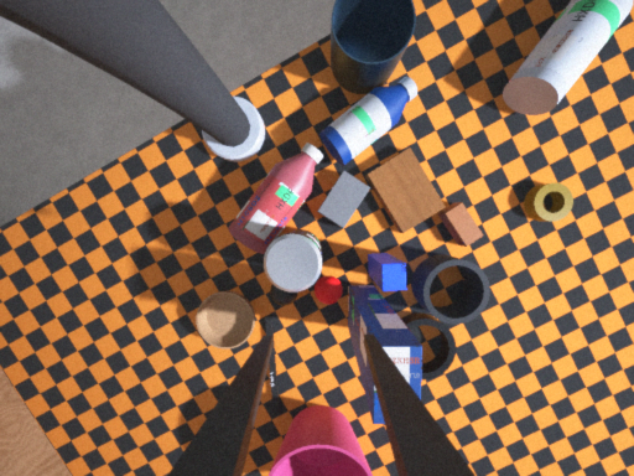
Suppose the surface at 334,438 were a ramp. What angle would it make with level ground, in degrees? 79 degrees.
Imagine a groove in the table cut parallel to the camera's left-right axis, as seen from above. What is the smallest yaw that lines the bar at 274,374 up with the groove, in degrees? 86 degrees.
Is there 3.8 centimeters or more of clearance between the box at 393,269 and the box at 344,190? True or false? True.
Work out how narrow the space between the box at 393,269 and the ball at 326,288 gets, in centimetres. 4.6 centimeters.
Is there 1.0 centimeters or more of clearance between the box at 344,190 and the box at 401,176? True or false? False.
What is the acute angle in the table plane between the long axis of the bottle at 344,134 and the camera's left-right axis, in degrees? 38 degrees.
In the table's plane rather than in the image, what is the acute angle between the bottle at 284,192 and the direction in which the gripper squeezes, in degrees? 52 degrees.
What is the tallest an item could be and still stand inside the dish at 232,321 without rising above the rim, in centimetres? 1.9 centimeters.
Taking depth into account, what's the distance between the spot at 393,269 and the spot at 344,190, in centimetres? 13.6 centimeters.
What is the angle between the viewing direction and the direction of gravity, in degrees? 4 degrees.
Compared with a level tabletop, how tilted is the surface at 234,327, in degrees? 0 degrees.
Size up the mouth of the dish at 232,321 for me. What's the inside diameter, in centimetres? 8.4 centimeters.
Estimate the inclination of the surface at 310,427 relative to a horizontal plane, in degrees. 77 degrees.
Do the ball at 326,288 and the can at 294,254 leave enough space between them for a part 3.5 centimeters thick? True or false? False.
